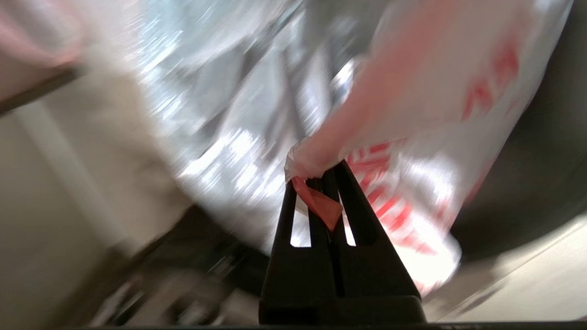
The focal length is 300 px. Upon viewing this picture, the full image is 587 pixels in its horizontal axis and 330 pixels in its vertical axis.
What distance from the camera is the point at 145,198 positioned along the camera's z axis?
0.749m

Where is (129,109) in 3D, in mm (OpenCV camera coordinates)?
(-318, -108, 573)

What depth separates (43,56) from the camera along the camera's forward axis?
0.375 meters

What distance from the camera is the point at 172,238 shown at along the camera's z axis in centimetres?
48.8

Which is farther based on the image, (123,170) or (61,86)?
(123,170)

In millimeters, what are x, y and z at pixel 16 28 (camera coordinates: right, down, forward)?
(-333, -165, 356)

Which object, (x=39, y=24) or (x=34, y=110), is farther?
(x=34, y=110)

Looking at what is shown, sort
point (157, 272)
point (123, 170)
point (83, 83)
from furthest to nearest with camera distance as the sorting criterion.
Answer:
1. point (123, 170)
2. point (83, 83)
3. point (157, 272)

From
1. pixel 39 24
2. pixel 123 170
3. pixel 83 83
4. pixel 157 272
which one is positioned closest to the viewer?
pixel 39 24

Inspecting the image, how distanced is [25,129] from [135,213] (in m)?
0.318

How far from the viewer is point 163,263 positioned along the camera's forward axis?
459 millimetres

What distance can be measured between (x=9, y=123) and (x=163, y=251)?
534 mm

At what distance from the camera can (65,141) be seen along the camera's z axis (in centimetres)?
69.9

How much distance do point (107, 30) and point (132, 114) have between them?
9.04 inches

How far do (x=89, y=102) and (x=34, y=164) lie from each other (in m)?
0.325

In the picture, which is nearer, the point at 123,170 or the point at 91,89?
the point at 91,89

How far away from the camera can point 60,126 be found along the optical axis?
670 millimetres

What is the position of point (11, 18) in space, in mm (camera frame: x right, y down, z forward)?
(-332, -173, 350)

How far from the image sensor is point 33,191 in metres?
0.781

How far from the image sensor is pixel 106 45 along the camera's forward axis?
390 mm

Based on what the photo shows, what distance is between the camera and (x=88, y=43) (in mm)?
391

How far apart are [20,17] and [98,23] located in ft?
0.262

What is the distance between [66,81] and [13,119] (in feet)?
0.805
